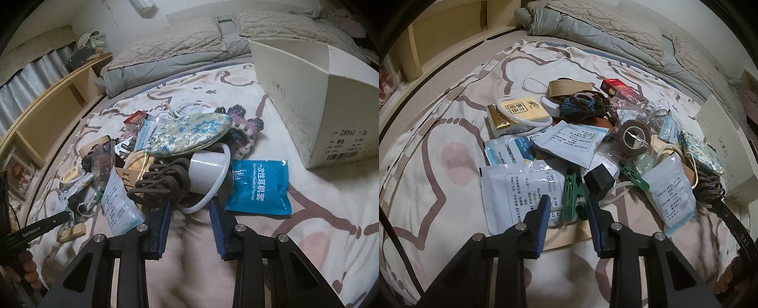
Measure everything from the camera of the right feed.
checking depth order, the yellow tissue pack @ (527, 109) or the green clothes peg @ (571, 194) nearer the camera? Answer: green clothes peg
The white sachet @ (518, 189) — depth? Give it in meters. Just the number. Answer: 0.124
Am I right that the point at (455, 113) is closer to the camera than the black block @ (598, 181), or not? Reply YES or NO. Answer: NO
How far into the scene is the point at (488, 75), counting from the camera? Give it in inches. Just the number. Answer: 8.7
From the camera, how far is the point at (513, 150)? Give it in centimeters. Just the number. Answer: 14.8
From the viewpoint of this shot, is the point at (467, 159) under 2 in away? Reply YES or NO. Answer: NO
